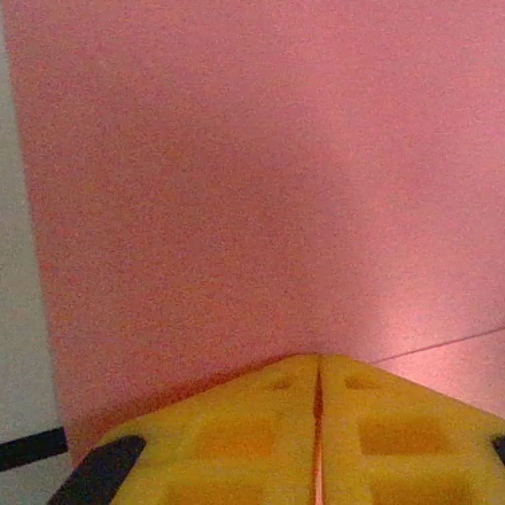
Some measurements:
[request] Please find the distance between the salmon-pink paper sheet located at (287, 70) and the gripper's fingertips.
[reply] 5.4 cm
